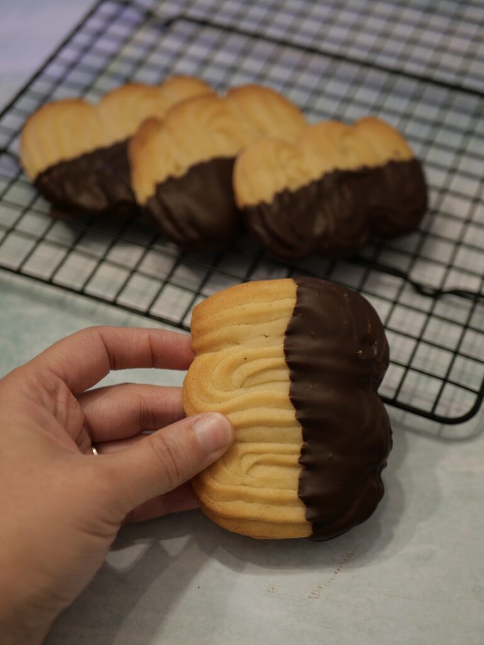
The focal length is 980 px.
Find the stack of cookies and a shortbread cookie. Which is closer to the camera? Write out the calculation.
Stack of cookies: pixel (227, 167), depth: about 42.1 cm
Shortbread cookie: pixel (292, 407), depth: about 34.2 cm
Depths: 34.2 < 42.1
Closer to the camera: shortbread cookie
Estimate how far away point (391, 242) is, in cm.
44.7
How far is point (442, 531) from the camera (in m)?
0.369
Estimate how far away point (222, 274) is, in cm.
43.6
